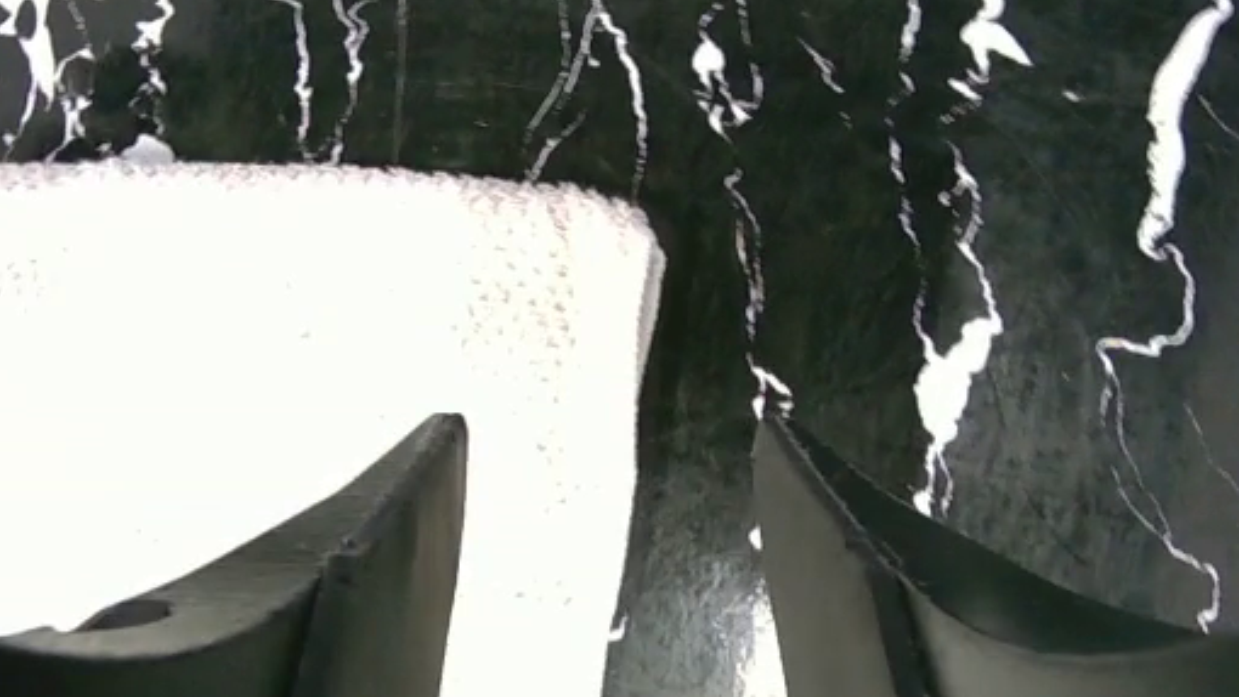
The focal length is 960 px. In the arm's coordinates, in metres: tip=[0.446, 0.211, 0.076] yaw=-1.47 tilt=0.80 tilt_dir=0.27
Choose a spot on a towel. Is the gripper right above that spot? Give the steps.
Towel: at (105, 367)
Spot straight below the gripper: (662, 381)
Error right in the picture ≈ -0.116 m
Error up in the picture ≈ 0.006 m
Picture right, in the arm's axes = (cos(yaw), sin(yaw)) = (cos(-1.47), sin(-1.47)) = (0.101, -0.995)
Picture up, in the arm's axes = (-sin(yaw), cos(yaw)) = (0.995, 0.101)
Move = error right · picture right + error up · picture up = -0.116 · (0.101, -0.995) + 0.006 · (0.995, 0.101) = (-0.006, 0.116) m
Goal = tip + move = (0.446, 0.211) + (-0.006, 0.116) = (0.440, 0.327) m
Length of the move = √((-0.006)² + 0.116²) = 0.116 m
Lined up (within 0.02 m)? 0.116 ≥ 0.02, so no
